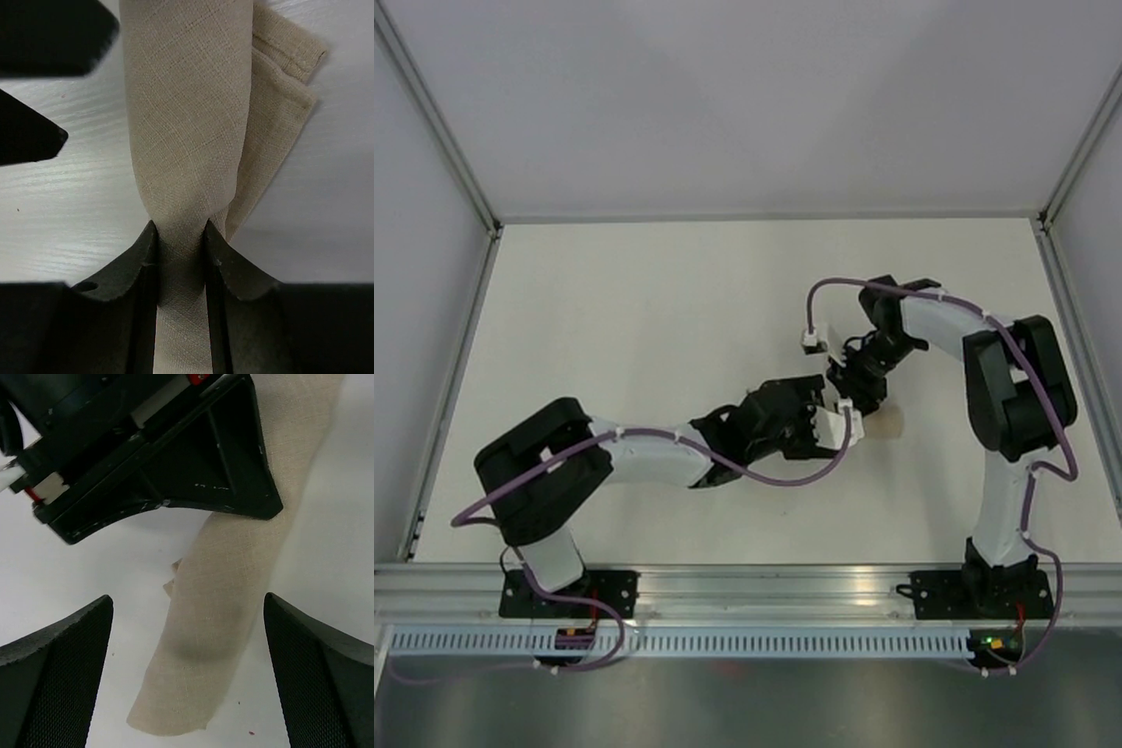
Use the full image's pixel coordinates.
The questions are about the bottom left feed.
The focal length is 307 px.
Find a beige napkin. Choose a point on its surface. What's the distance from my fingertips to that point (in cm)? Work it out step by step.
Where the fingertips would meet: pixel (185, 600), depth ≈ 14.9 cm
Beige napkin: pixel (224, 609), depth ≈ 18.3 cm
Ahead = object depth − fingertip depth = 18.3 − 14.9 = 3.4 cm
Right of the fingertips ≈ 2.3 cm
Down from the fingertips ≈ 0.9 cm
Straight-line distance = √(ahead² + right² + down²) = √(3.4² + 2.3² + 0.9²) = 4.2 cm
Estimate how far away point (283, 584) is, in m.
0.192
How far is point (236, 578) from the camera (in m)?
0.178
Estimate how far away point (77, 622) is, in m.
0.106
